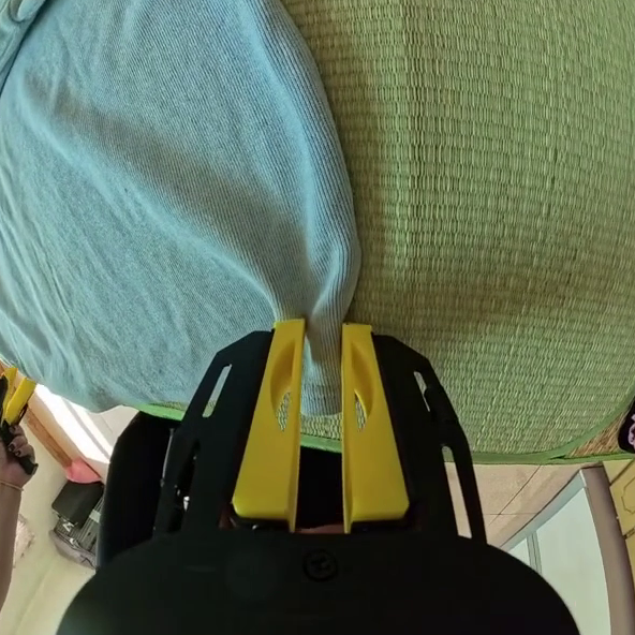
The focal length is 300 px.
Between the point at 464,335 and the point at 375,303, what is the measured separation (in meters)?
0.067

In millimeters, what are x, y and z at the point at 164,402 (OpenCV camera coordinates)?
(-172, 94, 304)

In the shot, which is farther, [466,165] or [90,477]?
[90,477]

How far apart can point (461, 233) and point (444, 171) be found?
0.126ft

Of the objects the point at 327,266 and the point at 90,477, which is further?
the point at 90,477

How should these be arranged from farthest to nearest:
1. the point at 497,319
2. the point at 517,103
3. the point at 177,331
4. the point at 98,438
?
the point at 98,438, the point at 177,331, the point at 497,319, the point at 517,103

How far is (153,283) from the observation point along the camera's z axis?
0.761ft

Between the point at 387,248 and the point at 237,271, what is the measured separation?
0.102 m

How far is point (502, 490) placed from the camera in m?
1.371

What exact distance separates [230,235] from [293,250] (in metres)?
0.044

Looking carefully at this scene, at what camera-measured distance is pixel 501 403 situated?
0.211 m

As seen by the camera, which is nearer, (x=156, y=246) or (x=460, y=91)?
(x=460, y=91)

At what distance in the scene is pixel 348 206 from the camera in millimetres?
167

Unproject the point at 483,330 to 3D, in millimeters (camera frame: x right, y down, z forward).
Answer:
(114, 8, 188)

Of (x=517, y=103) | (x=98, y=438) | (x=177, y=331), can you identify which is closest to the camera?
(x=517, y=103)

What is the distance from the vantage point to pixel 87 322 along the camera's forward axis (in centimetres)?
27.8

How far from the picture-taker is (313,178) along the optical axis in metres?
0.161

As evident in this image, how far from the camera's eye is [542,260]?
0.514 feet

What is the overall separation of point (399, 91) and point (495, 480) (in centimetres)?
182.7

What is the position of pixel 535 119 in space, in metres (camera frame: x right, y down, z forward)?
(0.122, -0.114, 0.122)

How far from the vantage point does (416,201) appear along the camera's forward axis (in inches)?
6.40

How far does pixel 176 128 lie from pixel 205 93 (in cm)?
3.1

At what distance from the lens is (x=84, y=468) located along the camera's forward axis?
2747 millimetres
